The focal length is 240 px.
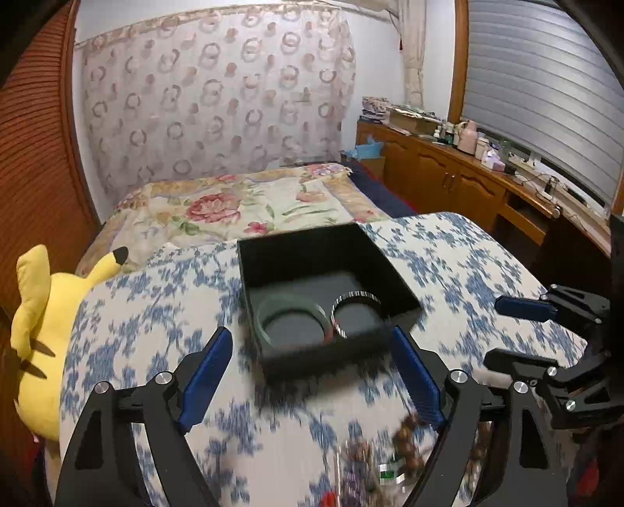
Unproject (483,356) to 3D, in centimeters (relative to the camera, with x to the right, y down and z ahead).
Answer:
(17.9, 9.5, 19.0)

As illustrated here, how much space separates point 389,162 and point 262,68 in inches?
50.55

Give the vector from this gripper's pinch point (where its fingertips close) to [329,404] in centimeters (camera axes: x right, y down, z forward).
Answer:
(1.4, 7.4, 3.4)

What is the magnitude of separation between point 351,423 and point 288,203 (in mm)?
958

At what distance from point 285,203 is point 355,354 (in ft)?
3.008

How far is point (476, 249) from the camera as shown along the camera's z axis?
0.331m

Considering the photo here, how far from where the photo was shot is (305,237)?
0.245 meters

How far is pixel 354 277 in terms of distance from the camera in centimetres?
26.9

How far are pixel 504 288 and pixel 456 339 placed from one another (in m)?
0.147

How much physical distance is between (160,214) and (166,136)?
3.421 ft

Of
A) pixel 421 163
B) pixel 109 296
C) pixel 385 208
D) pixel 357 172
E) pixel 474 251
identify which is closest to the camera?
pixel 109 296

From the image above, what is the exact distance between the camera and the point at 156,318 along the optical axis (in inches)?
8.39

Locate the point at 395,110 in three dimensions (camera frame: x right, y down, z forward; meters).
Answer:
(0.630, -1.163, 1.448)

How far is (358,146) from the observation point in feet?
5.510

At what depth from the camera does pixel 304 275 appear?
10.54 inches

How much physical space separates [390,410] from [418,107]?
7.346 ft

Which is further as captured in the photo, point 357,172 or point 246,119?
point 246,119

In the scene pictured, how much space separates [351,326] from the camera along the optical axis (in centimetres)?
21.9

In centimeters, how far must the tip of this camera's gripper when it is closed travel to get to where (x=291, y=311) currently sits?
10.2

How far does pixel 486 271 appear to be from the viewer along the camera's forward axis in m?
0.290

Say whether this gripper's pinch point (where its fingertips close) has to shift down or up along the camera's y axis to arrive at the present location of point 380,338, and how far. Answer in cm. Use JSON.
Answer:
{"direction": "down", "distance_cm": 2.0}

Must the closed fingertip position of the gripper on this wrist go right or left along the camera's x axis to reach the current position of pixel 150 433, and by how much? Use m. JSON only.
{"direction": "left", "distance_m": 0.045}

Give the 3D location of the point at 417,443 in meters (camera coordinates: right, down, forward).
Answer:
(0.082, 0.139, 0.136)

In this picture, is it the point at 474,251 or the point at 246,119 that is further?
the point at 246,119

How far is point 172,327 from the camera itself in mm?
208

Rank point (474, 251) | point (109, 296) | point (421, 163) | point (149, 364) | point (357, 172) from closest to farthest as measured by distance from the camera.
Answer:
point (149, 364) < point (109, 296) < point (474, 251) < point (357, 172) < point (421, 163)

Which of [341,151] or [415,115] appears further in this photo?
[341,151]
